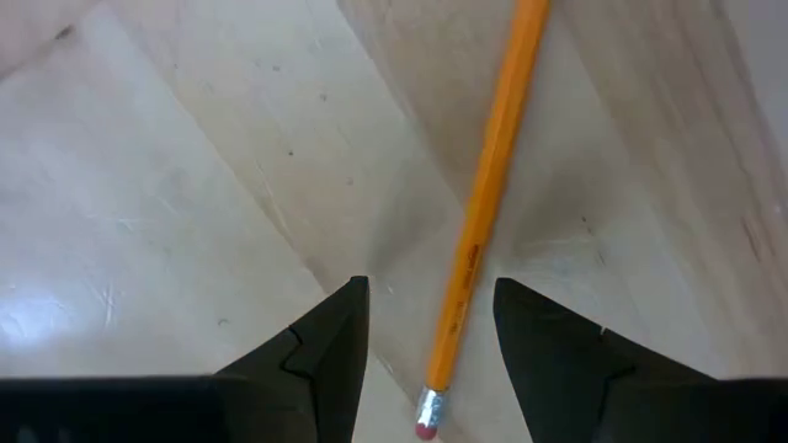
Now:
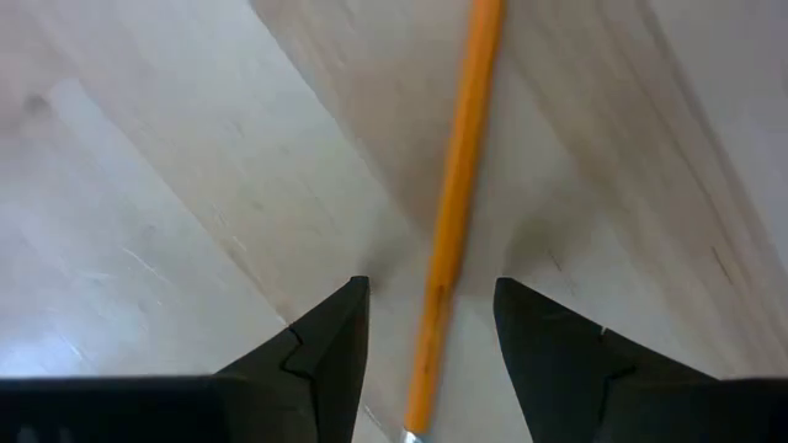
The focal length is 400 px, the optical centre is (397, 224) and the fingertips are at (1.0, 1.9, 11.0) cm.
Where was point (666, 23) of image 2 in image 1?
out of view
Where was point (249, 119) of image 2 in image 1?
[289, 61]
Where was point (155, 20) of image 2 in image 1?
out of view
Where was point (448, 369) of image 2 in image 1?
[473, 329]
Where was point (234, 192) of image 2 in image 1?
[269, 140]
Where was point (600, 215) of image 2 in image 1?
[636, 184]
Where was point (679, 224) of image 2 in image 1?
[713, 196]
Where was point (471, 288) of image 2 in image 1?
[502, 248]
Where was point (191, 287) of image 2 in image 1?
[219, 236]
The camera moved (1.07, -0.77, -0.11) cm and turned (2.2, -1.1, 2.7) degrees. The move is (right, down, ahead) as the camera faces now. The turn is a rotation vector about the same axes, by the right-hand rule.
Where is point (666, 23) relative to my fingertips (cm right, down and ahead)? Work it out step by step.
Same point in image 1: out of view, so can't triangulate
Depth ≈ 9.2 cm
Right of the camera = (x − centre x) × depth ÷ focal length = (666 − 397) × 9.2 ÷ 400 = 6.2 cm
Down from the camera = (y − centre y) × depth ÷ focal length = (23 − 224) × 9.2 ÷ 400 = -4.6 cm
From the fingertips = (right, down, depth) − fingertips = (6.2, -4.6, 9.2) − (1.0, 1.9, 11.0) = (5.2, -6.5, -1.8) cm
Between the fingers? no
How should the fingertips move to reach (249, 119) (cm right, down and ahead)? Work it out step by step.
Same point in image 1: (289, 61)
Lens distortion: small
Corrected for the turn = (289, 61) rotated by (-2.2, 1.1, -2.7) degrees = (292, 84)
Disparity in x = 292 − 249 = 43 px
Pixels from centre = 292 − 397 = -105 px
Depth = (focal length × move right − pixels from centre × move ahead) ÷ disparity = (400 × 1.07 − (-105) × (-0.11)) ÷ 43 = (428 − 11.55) ÷ 43 = 416.45 ÷ 43 = 9.7 cm
Right of the camera = (x − centre x) × depth ÷ focal length = (249 − 397) × 9.7 ÷ 400 = -3.6 cm
Down from the camera = (y − centre y) × depth ÷ focal length = (119 − 224) × 9.7 ÷ 400 = -2.5 cm
From the fingertips = (right, down, depth) − fingertips = (-3.6, -2.5, 9.7) − (1.0, 1.9, 11.0) = (-4.6, -4.4, -1.3) cm
Between the fingers? no
